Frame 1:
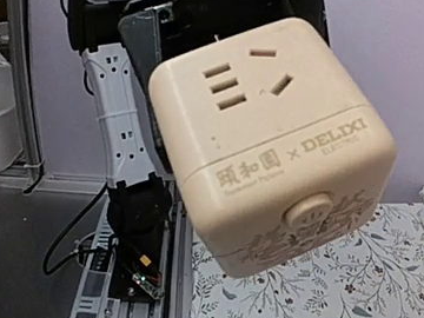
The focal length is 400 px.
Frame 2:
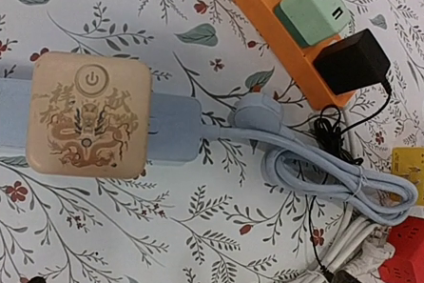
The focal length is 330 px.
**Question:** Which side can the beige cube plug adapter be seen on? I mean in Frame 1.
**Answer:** right

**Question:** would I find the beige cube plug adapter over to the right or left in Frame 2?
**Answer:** left

